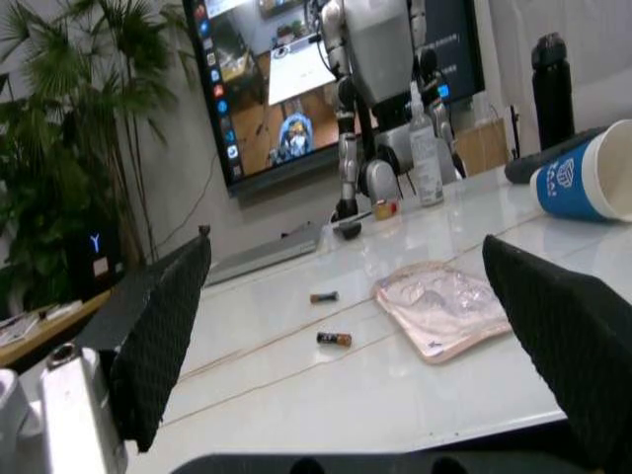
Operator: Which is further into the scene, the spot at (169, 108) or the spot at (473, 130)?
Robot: The spot at (169, 108).
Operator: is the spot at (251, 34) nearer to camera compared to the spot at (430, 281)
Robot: No.
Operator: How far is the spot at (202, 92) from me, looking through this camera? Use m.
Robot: ~2.40 m.
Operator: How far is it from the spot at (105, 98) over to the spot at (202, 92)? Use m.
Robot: ~0.66 m.
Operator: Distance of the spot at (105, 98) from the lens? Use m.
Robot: ~2.21 m.
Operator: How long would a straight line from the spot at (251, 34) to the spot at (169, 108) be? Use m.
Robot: ~0.81 m.
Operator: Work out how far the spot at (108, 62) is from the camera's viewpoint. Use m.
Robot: ~2.31 m.
